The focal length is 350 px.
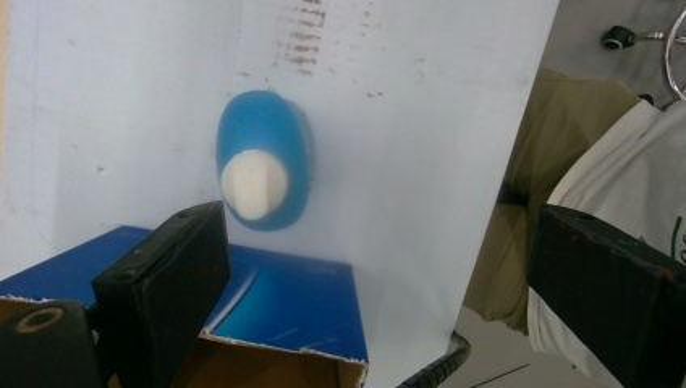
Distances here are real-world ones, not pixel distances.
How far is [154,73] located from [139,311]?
34.7 centimetres

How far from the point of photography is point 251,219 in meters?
0.172

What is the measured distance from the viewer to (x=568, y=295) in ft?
0.271

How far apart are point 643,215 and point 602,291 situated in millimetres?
466

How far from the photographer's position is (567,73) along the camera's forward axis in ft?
3.616

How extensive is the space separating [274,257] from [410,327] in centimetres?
18.5

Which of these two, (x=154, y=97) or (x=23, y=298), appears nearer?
(x=23, y=298)

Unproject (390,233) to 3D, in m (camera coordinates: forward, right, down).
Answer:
(0.392, 0.054, 0.043)

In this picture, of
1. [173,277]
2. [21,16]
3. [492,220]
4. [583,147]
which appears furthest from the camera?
[492,220]

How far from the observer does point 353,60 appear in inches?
13.82

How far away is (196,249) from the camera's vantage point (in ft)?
0.261

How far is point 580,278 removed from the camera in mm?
79

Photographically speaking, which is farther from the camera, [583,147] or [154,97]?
[583,147]

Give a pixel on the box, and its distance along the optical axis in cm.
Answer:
(283, 311), 27.0 cm

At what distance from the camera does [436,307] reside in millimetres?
415

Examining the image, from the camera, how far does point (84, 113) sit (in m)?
0.346

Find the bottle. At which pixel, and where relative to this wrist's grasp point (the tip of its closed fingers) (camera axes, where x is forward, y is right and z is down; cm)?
[275,138], offset (8.0, -4.6, -3.8)

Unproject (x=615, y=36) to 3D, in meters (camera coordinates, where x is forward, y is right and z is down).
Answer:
(1.054, 0.825, -0.479)

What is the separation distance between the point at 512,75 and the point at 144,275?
0.395 meters
